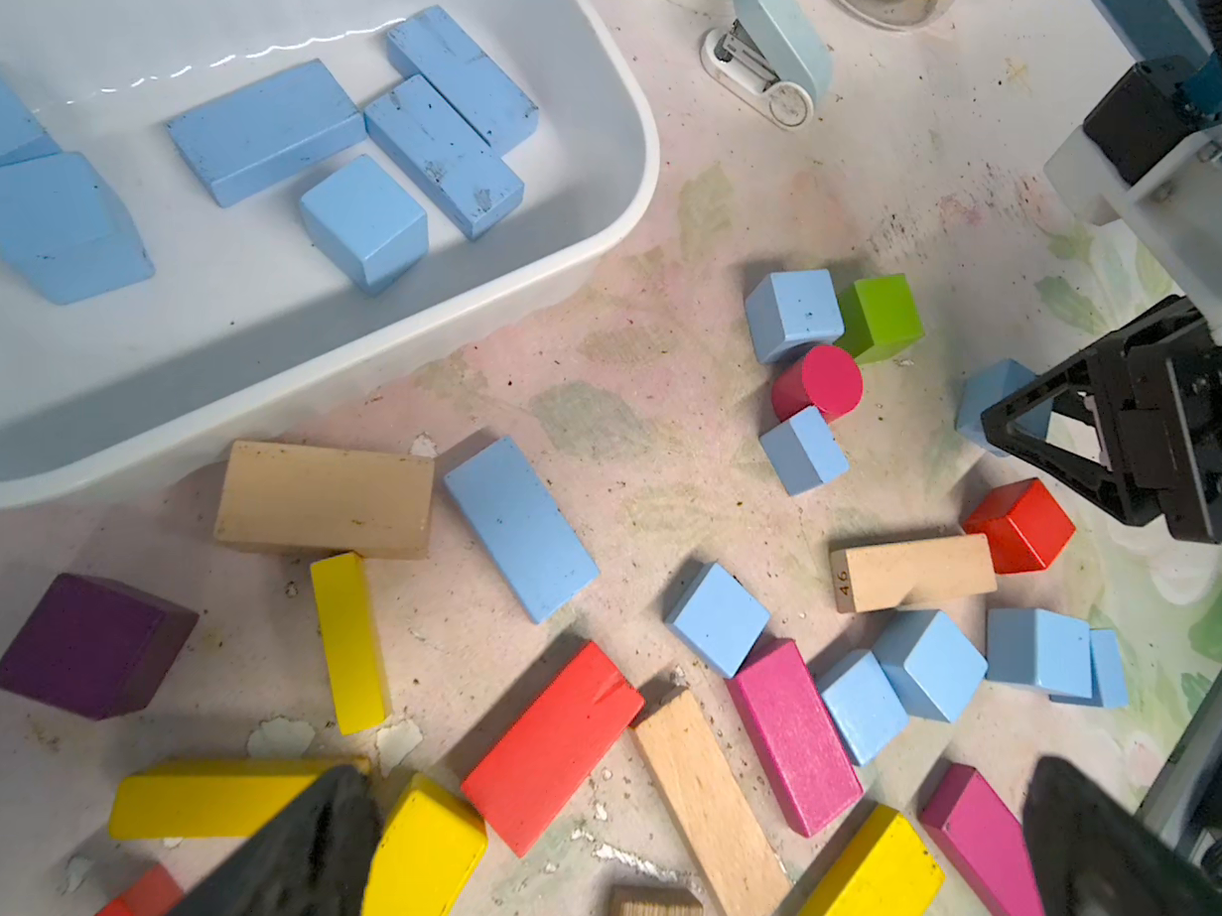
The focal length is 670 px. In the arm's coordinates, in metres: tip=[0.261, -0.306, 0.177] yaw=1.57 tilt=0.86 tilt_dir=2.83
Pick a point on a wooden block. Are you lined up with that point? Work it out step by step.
Wooden block: at (673, 734)
Where the gripper would land if lowered vertically: (548, 695)
Error right in the picture ≈ 0.045 m
Error up in the picture ≈ -0.014 m
Picture right, in the arm's axes = (cos(yaw), sin(yaw)) = (cos(1.57), sin(1.57)) = (0.001, 1.000)
Picture up, in the arm's axes = (-sin(yaw), cos(yaw)) = (-1.000, 0.001)
Move = error right × picture right + error up × picture up = 0.045 × (0.001, 1.000) + (-0.014) × (-1.000, 0.001) = (0.014, 0.045) m
New position = tip + move = (0.261, -0.306) + (0.014, 0.045) = (0.275, -0.261) m
Length of the move = √(0.014² + 0.045²) = 0.047 m
Lined up (within 0.02 m)? 0.047 ≥ 0.02, so no
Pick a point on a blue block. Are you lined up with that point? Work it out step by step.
Blue block: at (494, 486)
Where the gripper would land if lowered vertically: (548, 695)
Error right in the picture ≈ -0.024 m
Error up in the picture ≈ 0.066 m
Picture right, in the arm's axes = (cos(yaw), sin(yaw)) = (cos(1.57), sin(1.57)) = (0.001, 1.000)
Picture up, in the arm's axes = (-sin(yaw), cos(yaw)) = (-1.000, 0.001)
Move = error right × picture right + error up × picture up = -0.024 × (0.001, 1.000) + 0.066 × (-1.000, 0.001) = (-0.066, -0.024) m
New position = tip + move = (0.261, -0.306) + (-0.066, -0.024) = (0.195, -0.330) m
Length of the move = √((-0.066)² + (-0.024)²) = 0.070 m
Lined up (within 0.02 m)? 0.070 ≥ 0.02, so no
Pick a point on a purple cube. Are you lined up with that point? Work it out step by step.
Purple cube: at (97, 643)
Where the gripper would land if lowered vertically: (548, 695)
Error right in the picture ≈ -0.126 m
Error up in the picture ≈ 0.017 m
Picture right, in the arm's axes = (cos(yaw), sin(yaw)) = (cos(1.57), sin(1.57)) = (0.001, 1.000)
Picture up, in the arm's axes = (-sin(yaw), cos(yaw)) = (-1.000, 0.001)
Move = error right × picture right + error up × picture up = -0.126 × (0.001, 1.000) + 0.017 × (-1.000, 0.001) = (-0.017, -0.126) m
New position = tip + move = (0.261, -0.306) + (-0.017, -0.126) = (0.244, -0.432) m
Length of the move = √((-0.017)² + (-0.126)²) = 0.127 m
Lined up (within 0.02 m)? 0.127 ≥ 0.02, so no
